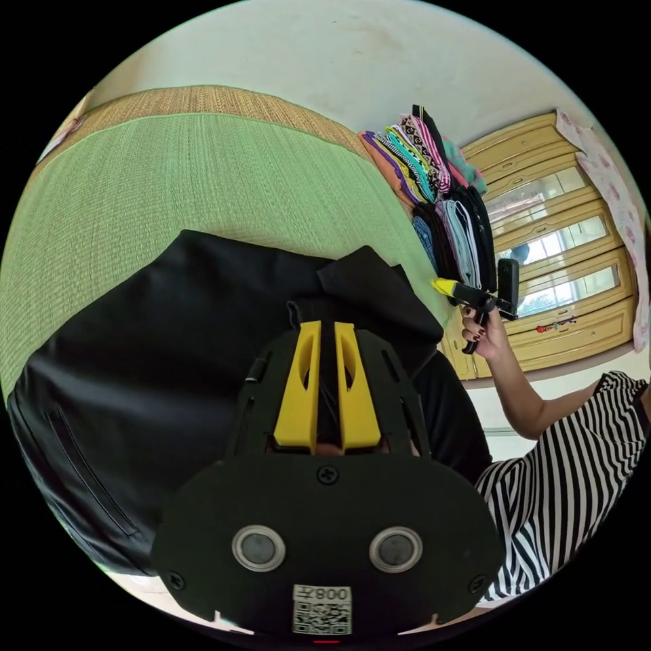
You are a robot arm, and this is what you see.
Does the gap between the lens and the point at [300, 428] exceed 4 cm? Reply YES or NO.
YES.
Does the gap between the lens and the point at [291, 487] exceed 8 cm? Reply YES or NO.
NO.
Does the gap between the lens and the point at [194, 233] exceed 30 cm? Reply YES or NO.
NO.
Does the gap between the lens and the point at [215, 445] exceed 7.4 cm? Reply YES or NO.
YES.
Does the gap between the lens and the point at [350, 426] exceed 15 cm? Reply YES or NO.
NO.
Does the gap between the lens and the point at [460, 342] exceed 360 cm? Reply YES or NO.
NO.
